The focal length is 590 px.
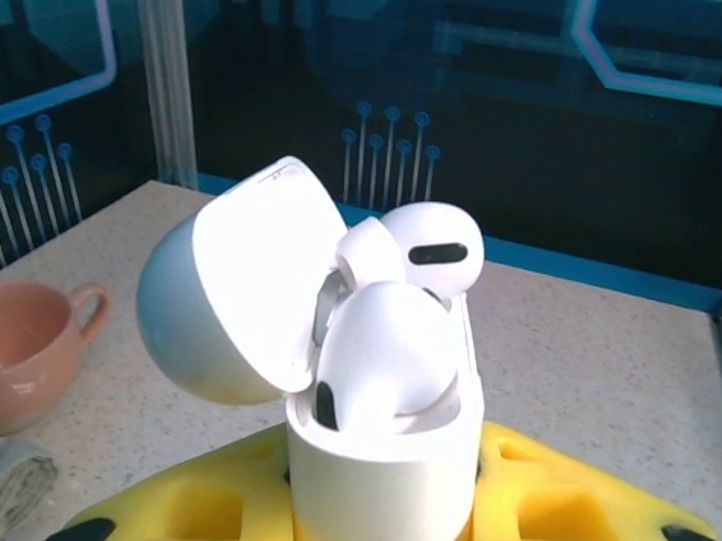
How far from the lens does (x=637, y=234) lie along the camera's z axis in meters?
0.670

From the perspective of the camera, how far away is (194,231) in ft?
0.200

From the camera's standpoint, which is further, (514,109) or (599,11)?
(514,109)

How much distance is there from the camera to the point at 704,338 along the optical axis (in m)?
0.578

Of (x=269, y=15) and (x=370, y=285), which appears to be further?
(x=269, y=15)

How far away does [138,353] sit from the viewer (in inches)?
20.60

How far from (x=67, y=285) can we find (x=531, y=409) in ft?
1.509

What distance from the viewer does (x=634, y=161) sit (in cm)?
63.2

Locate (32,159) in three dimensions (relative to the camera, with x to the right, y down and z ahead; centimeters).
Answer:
(-35.0, -11.8, 63.0)

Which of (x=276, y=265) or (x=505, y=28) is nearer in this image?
(x=276, y=265)

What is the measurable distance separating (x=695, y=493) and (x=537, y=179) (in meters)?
0.372

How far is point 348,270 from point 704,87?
2.068 feet

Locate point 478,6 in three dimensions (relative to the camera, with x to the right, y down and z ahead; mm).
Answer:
(125, -280, 609)

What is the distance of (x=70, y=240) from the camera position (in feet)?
2.200

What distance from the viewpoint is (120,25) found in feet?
2.283

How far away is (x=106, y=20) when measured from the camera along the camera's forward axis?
674 mm

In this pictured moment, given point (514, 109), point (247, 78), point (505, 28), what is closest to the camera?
point (505, 28)

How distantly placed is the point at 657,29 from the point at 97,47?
23.89 inches

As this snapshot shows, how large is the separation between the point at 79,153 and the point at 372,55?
1.180 ft

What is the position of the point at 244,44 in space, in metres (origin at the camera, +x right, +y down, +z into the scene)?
(-0.144, -0.281, 0.725)

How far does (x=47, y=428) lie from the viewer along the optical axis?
0.453 m

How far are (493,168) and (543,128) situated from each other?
0.248 ft

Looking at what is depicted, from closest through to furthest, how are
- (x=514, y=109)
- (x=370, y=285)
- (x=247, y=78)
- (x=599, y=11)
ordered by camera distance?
(x=370, y=285), (x=599, y=11), (x=514, y=109), (x=247, y=78)
